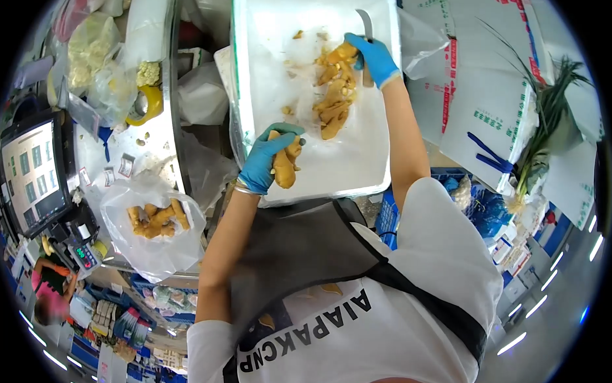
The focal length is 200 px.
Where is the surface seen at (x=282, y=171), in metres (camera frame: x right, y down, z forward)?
(-0.044, -0.037, 0.374)

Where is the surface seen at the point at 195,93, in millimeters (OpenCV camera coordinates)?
(-324, -286, 476)

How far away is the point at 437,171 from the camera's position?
5.283 ft

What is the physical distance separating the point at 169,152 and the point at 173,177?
0.233 ft

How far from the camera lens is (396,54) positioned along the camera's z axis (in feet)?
1.13

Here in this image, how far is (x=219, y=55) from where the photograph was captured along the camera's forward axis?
18.02 inches

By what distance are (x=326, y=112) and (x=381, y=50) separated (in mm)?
265

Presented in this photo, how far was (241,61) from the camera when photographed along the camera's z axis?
30.8 cm

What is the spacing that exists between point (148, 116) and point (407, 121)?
0.58 m

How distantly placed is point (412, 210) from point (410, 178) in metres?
0.13

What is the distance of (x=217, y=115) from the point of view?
655 mm

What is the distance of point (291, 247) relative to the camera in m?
0.28

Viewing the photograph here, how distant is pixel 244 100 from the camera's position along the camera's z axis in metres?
0.35

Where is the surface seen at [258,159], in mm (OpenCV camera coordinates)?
(-82, -56, 341)

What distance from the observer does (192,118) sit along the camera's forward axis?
54.7 cm

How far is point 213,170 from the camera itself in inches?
31.97

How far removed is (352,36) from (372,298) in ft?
1.44

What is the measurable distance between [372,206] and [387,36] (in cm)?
158.4
